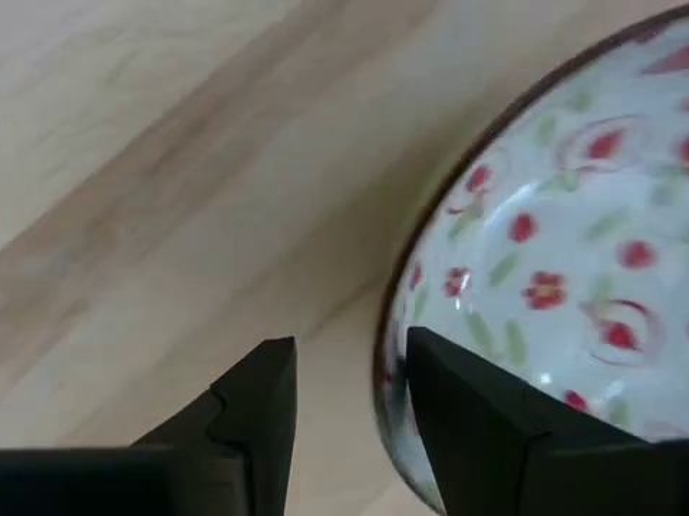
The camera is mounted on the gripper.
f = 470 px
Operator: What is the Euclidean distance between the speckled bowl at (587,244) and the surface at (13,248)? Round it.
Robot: 0.15 meters
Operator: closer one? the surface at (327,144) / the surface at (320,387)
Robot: The surface at (327,144)
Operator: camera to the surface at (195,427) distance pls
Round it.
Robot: 0.06 meters
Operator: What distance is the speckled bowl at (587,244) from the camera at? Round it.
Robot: 0.14 meters
